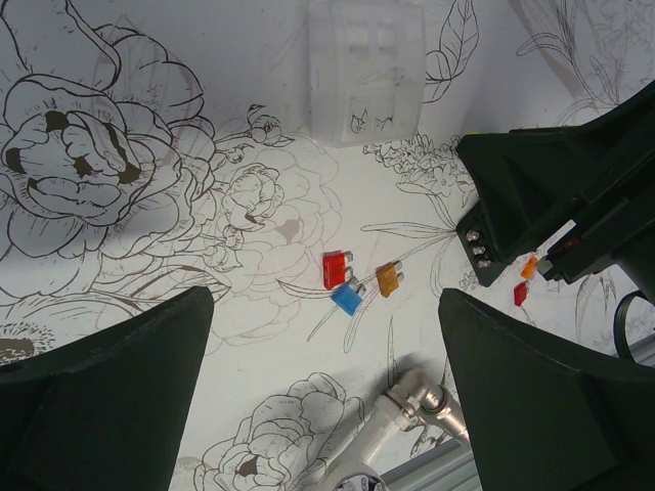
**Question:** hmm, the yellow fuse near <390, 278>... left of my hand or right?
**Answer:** right

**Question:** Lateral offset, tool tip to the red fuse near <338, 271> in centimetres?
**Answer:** right: 1.2 cm

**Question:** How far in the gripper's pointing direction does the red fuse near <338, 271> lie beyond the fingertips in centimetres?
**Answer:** 5.2 cm

